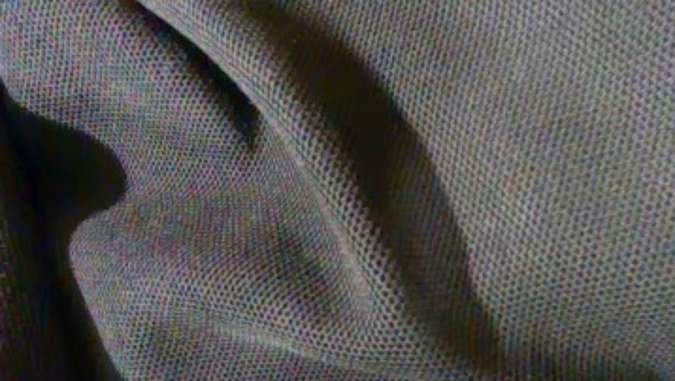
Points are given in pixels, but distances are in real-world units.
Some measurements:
Input: Checking: how far is pixel (366, 376) from pixel (129, 359)? Answer in a sentence.
Output: The vector from pixel (366, 376) to pixel (129, 359) has a length of 1.6 inches.
Input: How much distance separates the camera from pixel (510, 127)? Answer in a sentence.
Output: Pixel (510, 127) appears at a camera distance of 3.3 inches.
Input: Which one's nearer, pixel (129, 359) or pixel (670, 176)? Answer in a sentence.
Output: In the depth comparison of pixel (129, 359) and pixel (670, 176), the closer one is pixel (670, 176).
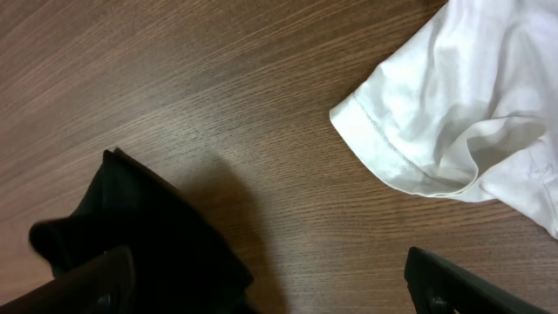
Input: Checking: how far is pixel (272, 13) from pixel (118, 87)? Answer in a sentence.
Output: The vector from pixel (272, 13) to pixel (118, 87) has a length of 6.4 inches.
Input: How much distance separates the camera from pixel (315, 68)? Answer in a sentence.
Output: Pixel (315, 68) appears at a camera distance of 7.9 inches.
Input: Which one's nearer, pixel (221, 186) or pixel (272, 13)? Answer in a sentence.
Output: In the depth comparison of pixel (221, 186) and pixel (272, 13), the closer one is pixel (272, 13).
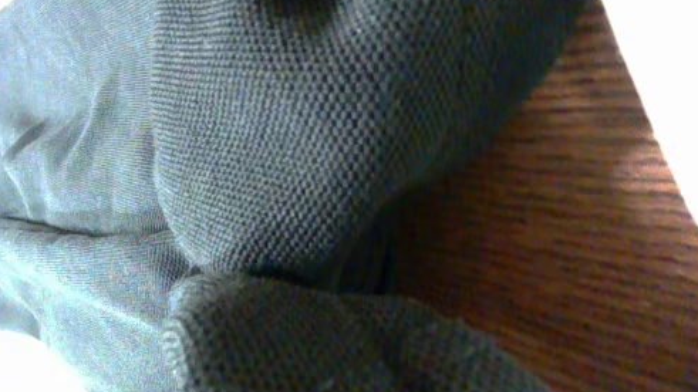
Input: Checking: how far is pixel (179, 134) from pixel (64, 49)? Answer in a sentence.
Output: The vector from pixel (179, 134) to pixel (64, 49) has a length of 4.7 inches.
Input: How much distance separates the camera from pixel (67, 108)? Answer in a sentence.
Output: Pixel (67, 108) appears at a camera distance of 6.7 inches.
Input: Which one's nearer, pixel (314, 249) or pixel (64, 49)? Answer in a sentence.
Output: In the depth comparison of pixel (314, 249) and pixel (64, 49), the closer one is pixel (314, 249).
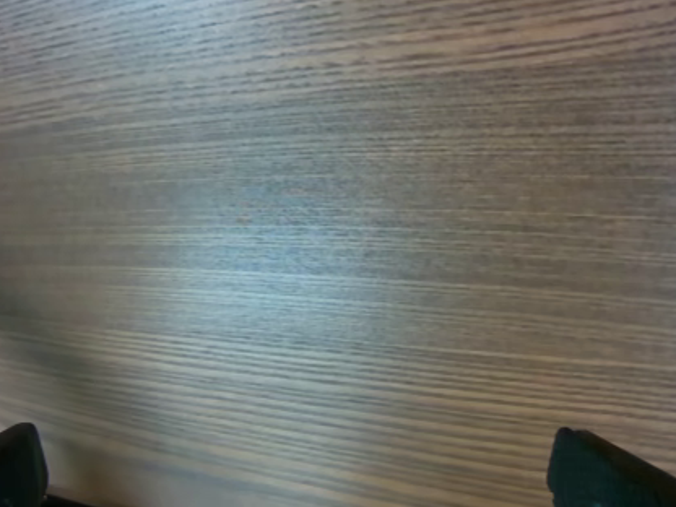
Input: Checking: how far is pixel (325, 316) from pixel (494, 119)? Answer in a sentence.
Output: The vector from pixel (325, 316) to pixel (494, 119) has a length of 4.6 inches.
Input: How much distance separates the camera from pixel (494, 119)? Answer in a sentence.
Output: Pixel (494, 119) appears at a camera distance of 6.9 inches.
Input: Which one's nearer, pixel (501, 13) or pixel (221, 57)? Answer in a sentence.
Output: In the depth comparison of pixel (501, 13) and pixel (221, 57), the closer one is pixel (501, 13).
